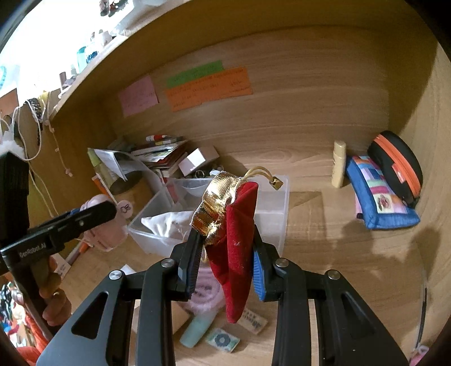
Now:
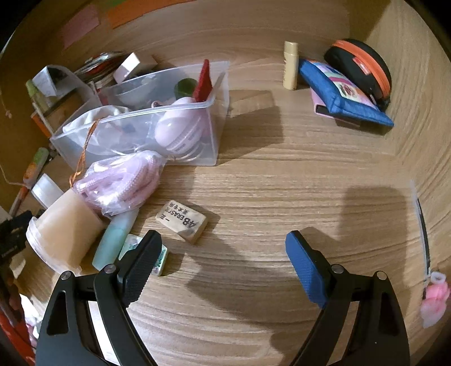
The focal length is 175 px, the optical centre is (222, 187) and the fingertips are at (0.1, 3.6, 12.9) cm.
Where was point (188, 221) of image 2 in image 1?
[256, 323]
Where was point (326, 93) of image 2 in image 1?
[365, 210]
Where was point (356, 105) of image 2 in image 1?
[388, 218]
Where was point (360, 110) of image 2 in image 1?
[391, 222]
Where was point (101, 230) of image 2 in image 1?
[187, 319]
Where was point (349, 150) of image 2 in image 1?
[376, 256]
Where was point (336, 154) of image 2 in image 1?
[366, 263]
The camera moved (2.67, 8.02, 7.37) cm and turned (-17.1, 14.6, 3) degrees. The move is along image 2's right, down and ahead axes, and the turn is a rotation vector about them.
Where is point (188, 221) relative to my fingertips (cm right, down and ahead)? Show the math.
Same point in image 1: (256, 323)
Lens distortion: too large to triangulate
Estimated depth ~ 13.3 cm
Right of the camera = (x - centre x) * depth / focal length = (188 - 222) * 13.3 / 175 = -2.6 cm
Down from the camera = (y - centre y) * depth / focal length = (221 - 187) * 13.3 / 175 = 2.6 cm
From the fingertips = (right, down, depth) - fingertips = (-2.6, 2.6, 13.3) - (0.1, 3.6, 12.9) = (-2.7, -1.0, 0.4) cm
If I closed now, would that point be between the fingertips? maybe
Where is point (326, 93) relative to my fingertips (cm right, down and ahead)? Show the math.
Same point in image 1: (365, 210)
Lens distortion: too large to triangulate
Estimated depth ~ 17.5 cm
Right of the camera ~ 13.6 cm
Down from the camera ~ -12.4 cm
From the fingertips = (right, down, depth) - fingertips = (13.6, -12.4, 17.5) - (0.1, 3.6, 12.9) = (13.5, -16.0, 4.6) cm
If I closed now, would that point be between the fingertips? no
